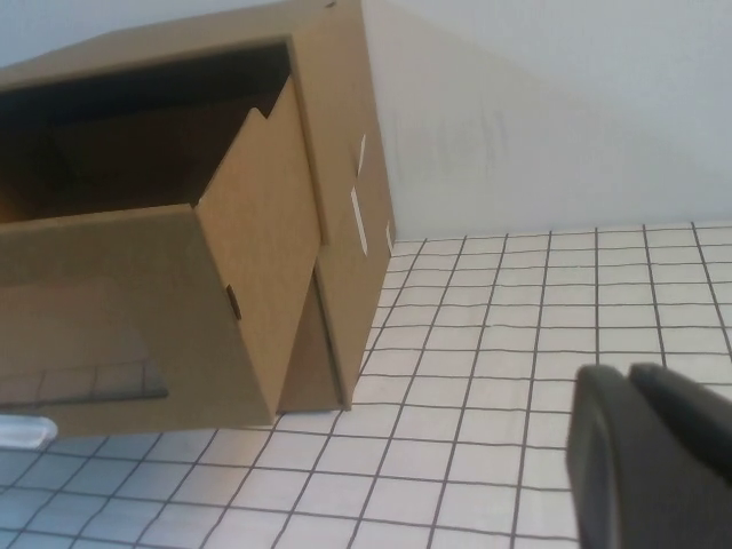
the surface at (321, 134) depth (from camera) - 0.476 m
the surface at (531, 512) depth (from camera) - 0.418 m
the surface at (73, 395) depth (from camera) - 0.356 m
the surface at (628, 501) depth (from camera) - 0.074 m
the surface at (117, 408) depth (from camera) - 0.350 m
